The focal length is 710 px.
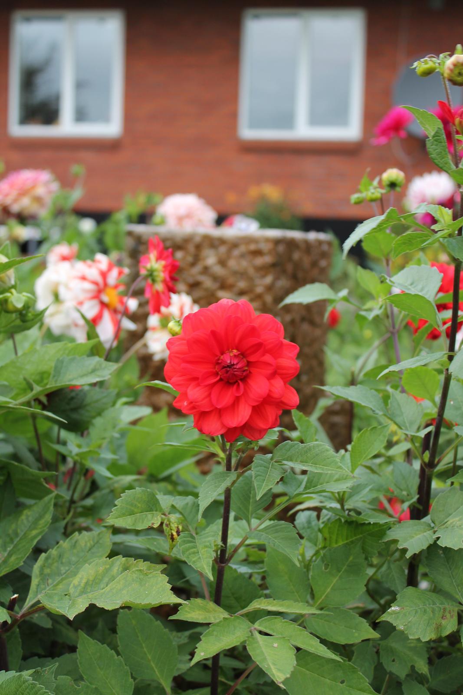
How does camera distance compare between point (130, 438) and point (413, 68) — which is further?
point (130, 438)

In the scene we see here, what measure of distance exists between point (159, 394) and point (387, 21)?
7.20 meters

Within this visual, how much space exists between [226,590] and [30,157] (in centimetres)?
866

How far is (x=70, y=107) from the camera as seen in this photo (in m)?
8.66

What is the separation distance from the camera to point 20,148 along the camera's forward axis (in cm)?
862

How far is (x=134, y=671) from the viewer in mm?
632

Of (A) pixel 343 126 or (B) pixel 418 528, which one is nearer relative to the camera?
(B) pixel 418 528

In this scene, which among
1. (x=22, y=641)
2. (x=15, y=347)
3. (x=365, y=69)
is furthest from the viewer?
(x=365, y=69)

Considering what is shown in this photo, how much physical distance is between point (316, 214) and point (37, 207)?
5846 mm

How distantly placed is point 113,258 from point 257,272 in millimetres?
657

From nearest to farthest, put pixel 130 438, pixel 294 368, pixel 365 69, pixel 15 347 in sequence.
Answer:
pixel 294 368 < pixel 15 347 < pixel 130 438 < pixel 365 69

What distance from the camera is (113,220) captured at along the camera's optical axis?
2930mm

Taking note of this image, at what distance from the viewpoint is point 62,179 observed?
8.41 m

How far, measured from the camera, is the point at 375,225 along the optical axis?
606 mm

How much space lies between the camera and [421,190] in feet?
7.82

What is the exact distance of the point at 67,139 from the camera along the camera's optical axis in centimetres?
849

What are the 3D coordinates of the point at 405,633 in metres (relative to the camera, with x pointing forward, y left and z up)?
(0.61, -0.15, -0.25)

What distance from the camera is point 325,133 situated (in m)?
8.00

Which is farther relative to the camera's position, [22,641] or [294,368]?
[22,641]

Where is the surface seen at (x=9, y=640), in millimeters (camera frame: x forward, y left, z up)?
(683, 214, -282)

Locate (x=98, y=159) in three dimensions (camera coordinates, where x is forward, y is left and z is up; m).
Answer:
(8.43, 1.58, 2.24)

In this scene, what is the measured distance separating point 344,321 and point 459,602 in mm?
2984

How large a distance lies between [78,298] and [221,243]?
2.60 ft
